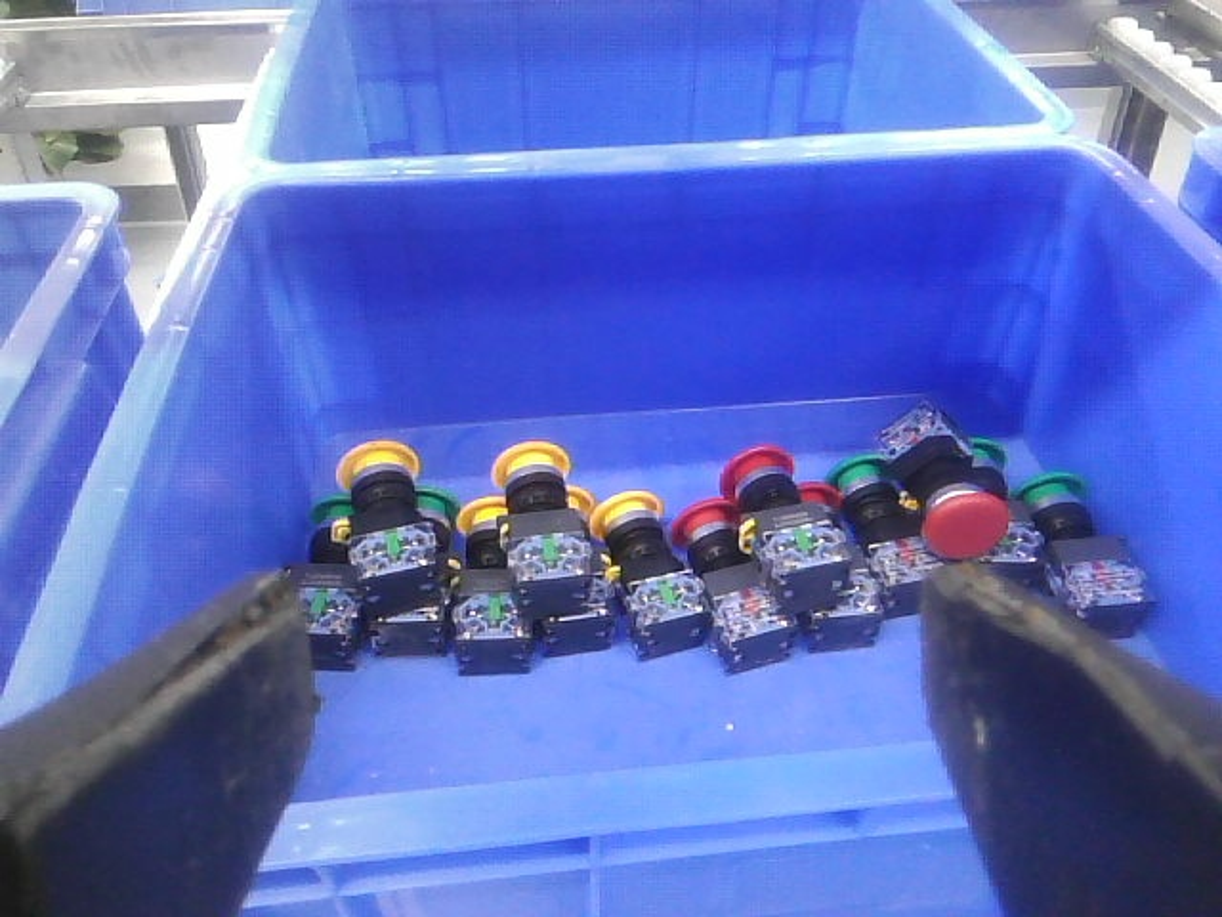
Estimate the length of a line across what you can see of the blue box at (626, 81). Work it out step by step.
Actual span ≈ 42.9 cm
Opposite edges: (264, 81), (1035, 81)
Span in pixels = 1035 − 264 = 771 px
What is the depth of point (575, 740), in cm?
40.4
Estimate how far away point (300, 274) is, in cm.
46.1
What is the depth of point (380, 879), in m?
0.231
